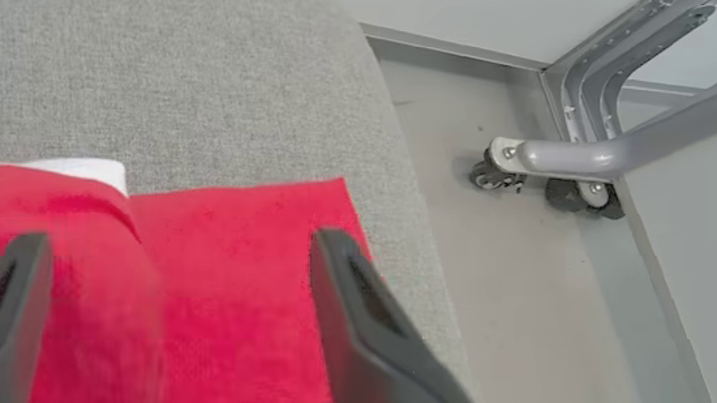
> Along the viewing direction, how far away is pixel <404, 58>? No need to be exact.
34 in
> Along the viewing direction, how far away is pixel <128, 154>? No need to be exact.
10 in
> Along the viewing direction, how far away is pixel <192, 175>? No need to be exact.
10 in
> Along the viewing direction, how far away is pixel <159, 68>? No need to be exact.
11 in
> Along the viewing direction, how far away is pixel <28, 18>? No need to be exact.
10 in
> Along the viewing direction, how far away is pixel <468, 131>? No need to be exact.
34 in
